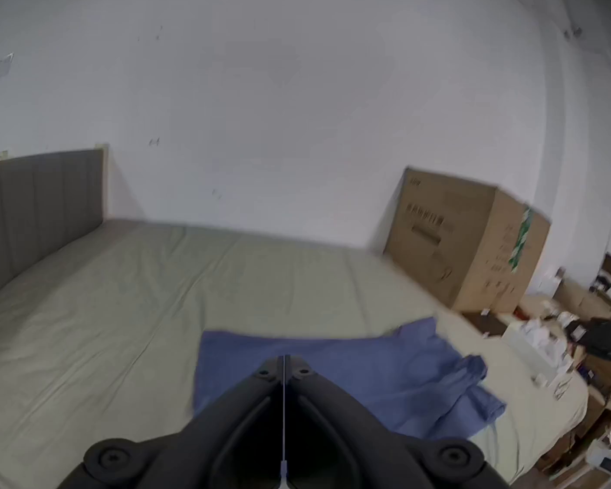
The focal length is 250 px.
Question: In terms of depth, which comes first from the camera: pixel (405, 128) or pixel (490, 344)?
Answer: Pixel (490, 344)

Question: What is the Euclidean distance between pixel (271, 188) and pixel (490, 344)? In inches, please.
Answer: Roughly 43.3 in

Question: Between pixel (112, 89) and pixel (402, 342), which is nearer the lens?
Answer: Pixel (402, 342)

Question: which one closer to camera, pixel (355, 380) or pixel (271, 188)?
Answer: Pixel (355, 380)

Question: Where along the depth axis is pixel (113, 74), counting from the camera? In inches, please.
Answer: Roughly 29.8 in

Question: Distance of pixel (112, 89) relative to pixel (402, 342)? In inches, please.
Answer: Roughly 61.1 in

